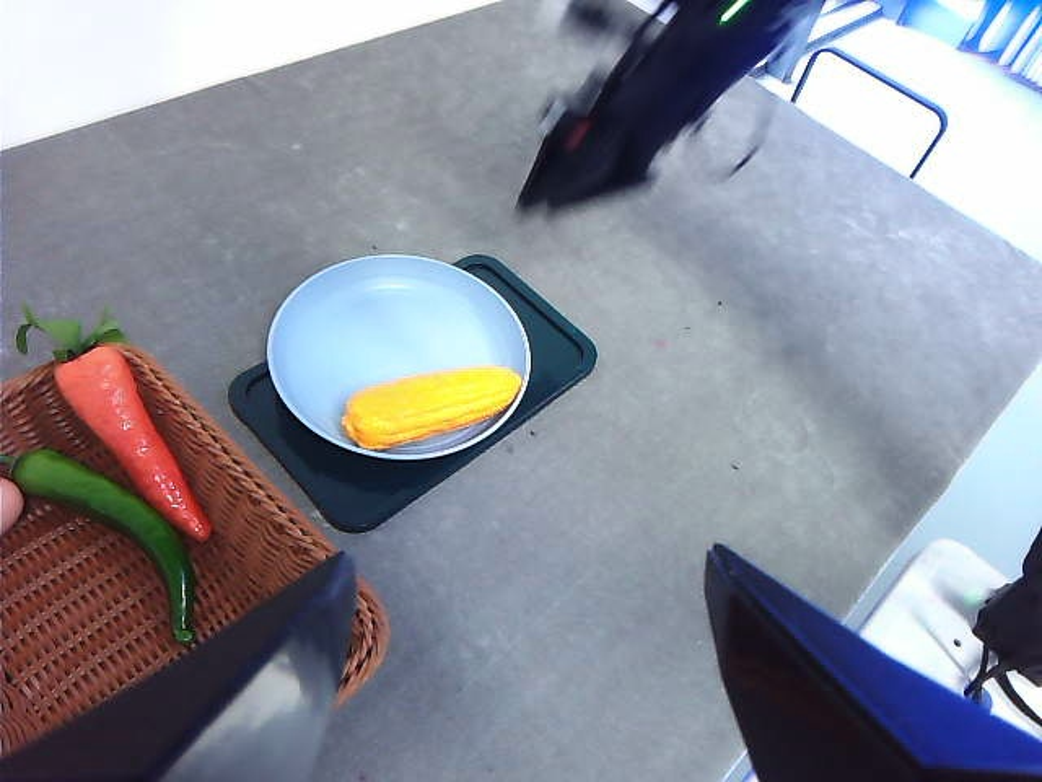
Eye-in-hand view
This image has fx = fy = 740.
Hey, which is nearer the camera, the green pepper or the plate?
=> The green pepper is closer to the camera.
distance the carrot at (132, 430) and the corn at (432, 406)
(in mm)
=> About 194 millimetres, straight-line.
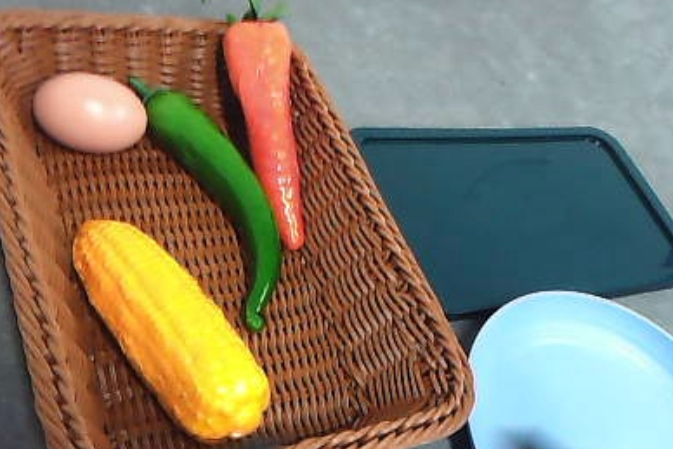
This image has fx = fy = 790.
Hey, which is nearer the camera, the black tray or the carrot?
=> The carrot is closer to the camera.
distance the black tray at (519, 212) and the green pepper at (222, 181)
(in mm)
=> About 237 millimetres, straight-line.
